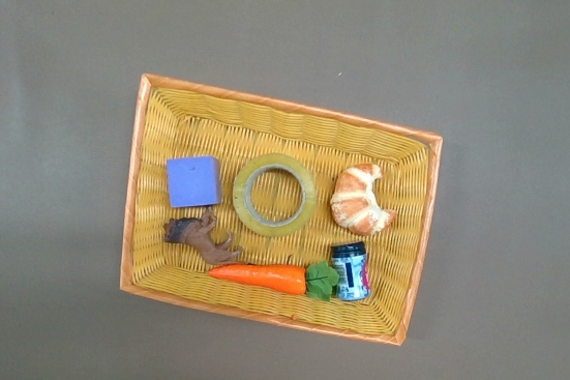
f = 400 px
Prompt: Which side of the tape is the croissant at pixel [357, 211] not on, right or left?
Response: Left

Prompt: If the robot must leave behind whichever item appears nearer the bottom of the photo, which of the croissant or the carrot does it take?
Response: The croissant

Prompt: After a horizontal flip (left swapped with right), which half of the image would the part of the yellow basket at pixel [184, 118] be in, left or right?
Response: Right

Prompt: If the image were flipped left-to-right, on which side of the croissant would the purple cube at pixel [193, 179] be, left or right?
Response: Right

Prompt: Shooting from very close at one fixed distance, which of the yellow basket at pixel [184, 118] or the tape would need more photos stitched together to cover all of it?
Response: The yellow basket

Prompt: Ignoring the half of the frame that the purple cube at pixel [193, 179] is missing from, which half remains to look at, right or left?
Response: Left

